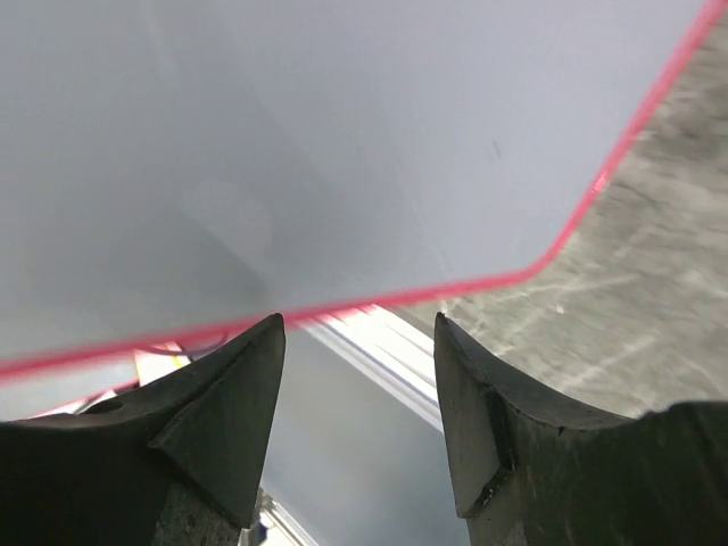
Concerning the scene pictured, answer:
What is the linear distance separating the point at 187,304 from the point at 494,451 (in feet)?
0.38

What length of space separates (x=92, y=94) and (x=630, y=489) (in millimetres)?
131

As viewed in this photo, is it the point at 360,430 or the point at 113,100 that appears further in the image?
the point at 360,430

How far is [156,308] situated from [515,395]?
0.12 m

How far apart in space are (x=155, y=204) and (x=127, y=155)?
0.02 m

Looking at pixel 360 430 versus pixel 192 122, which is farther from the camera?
pixel 360 430

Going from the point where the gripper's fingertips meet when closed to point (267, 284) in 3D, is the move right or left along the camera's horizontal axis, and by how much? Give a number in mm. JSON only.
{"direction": "left", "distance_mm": 31}

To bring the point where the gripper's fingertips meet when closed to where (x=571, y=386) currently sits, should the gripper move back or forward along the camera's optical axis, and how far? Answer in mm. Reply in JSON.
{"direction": "forward", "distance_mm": 161}

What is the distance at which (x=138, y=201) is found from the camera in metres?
0.13

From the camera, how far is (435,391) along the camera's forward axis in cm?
39.9

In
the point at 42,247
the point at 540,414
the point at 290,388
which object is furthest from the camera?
the point at 290,388

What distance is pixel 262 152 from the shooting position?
12.6cm

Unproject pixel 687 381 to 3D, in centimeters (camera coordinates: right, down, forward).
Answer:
(18.4, 6.5, 25.9)

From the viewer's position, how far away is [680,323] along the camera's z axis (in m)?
0.25

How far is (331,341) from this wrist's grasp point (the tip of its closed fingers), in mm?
335

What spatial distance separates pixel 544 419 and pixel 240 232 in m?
0.11

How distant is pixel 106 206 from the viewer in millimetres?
127

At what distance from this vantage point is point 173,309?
0.15 meters

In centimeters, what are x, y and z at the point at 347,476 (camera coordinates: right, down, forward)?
(-3.2, 25.6, 55.5)

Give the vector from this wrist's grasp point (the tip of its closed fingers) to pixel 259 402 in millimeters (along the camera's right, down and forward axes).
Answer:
(-25, 16, -32)

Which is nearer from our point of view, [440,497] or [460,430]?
[460,430]

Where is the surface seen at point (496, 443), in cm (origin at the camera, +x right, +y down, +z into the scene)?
(2.0, 2.8, 7.1)

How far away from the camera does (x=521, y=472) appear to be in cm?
6.1

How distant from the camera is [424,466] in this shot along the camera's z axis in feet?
1.47

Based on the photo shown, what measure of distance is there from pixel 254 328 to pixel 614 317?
0.770 feet

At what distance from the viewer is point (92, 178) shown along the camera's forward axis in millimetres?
122

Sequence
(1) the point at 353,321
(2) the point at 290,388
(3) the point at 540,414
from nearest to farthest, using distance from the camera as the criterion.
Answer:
(3) the point at 540,414, (1) the point at 353,321, (2) the point at 290,388
